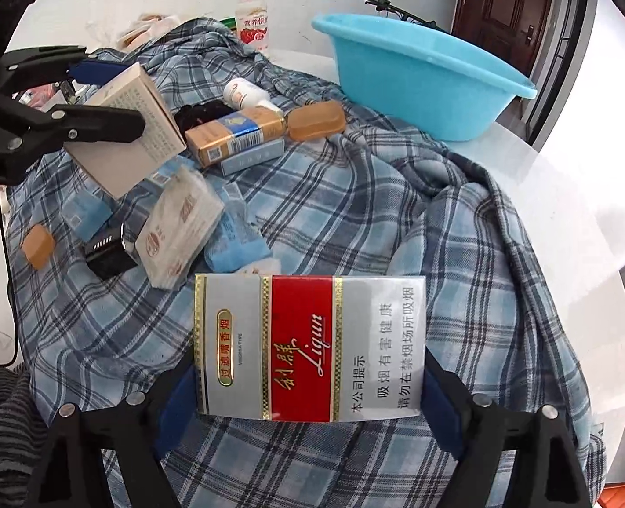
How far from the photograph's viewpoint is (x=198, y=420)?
130mm

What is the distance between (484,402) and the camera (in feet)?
0.21

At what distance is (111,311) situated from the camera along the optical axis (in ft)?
0.54

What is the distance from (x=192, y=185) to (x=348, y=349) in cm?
14.2

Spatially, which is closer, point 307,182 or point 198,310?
point 198,310

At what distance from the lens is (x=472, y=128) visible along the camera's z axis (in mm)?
256

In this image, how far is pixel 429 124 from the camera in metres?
0.26

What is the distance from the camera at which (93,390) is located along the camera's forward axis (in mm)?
126

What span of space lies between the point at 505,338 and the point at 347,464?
13.2 centimetres

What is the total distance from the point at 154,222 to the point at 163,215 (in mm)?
11

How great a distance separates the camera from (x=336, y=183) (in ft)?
0.77

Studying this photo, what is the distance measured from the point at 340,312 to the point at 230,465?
120 millimetres

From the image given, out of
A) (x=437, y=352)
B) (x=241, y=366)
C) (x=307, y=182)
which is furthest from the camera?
(x=307, y=182)

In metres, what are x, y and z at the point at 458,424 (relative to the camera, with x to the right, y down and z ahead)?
(0.043, 0.049, 0.059)

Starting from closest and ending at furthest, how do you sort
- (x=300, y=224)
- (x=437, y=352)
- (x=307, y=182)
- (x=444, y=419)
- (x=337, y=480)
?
(x=444, y=419)
(x=337, y=480)
(x=437, y=352)
(x=300, y=224)
(x=307, y=182)

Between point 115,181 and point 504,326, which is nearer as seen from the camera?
point 115,181

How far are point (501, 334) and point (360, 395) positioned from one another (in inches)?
5.07

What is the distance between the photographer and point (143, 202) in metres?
0.22

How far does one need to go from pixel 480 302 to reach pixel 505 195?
9.3cm

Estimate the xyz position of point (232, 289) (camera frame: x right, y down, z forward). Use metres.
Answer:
(-0.028, 0.012, 0.093)

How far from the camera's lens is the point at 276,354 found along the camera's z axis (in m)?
0.09

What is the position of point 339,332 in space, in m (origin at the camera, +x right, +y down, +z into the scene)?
(0.009, 0.027, 0.090)

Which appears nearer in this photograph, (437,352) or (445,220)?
(437,352)
